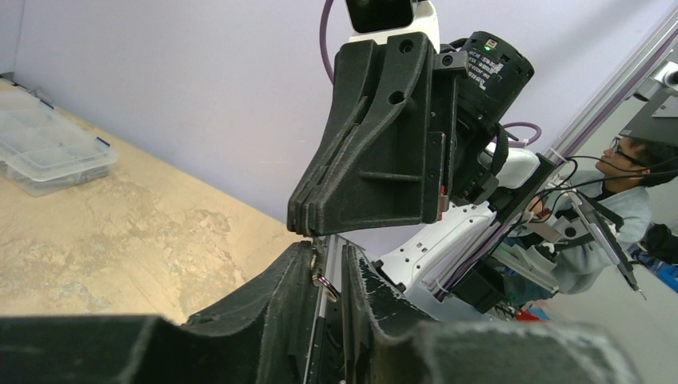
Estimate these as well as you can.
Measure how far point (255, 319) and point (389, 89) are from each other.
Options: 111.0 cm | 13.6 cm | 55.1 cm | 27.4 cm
13.6 cm
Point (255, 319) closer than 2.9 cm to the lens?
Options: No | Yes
No
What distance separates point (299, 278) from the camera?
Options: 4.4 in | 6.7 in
4.4 in
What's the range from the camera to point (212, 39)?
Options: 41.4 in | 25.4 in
25.4 in
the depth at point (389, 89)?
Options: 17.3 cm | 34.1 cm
17.3 cm
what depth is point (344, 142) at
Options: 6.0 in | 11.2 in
6.0 in
